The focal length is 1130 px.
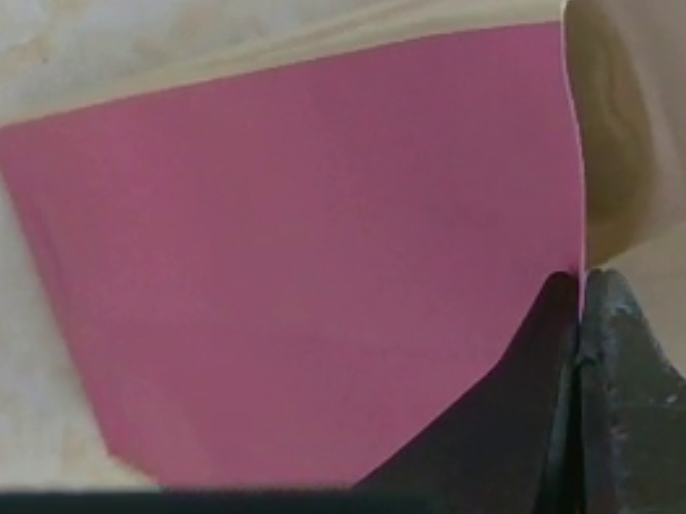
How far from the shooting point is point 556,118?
131mm

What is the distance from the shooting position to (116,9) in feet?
1.355

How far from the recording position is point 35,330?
1.287ft

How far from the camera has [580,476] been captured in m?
0.094

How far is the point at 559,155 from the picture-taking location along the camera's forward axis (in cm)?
13.3

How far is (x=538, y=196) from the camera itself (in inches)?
5.53

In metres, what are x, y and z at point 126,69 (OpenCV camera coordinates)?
(-0.073, -0.066, 0.412)

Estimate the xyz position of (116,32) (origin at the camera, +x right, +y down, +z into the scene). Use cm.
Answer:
(-7.7, -7.9, 41.2)

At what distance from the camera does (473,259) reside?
0.160 meters

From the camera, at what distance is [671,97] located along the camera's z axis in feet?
1.312

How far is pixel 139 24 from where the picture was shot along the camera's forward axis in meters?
0.415
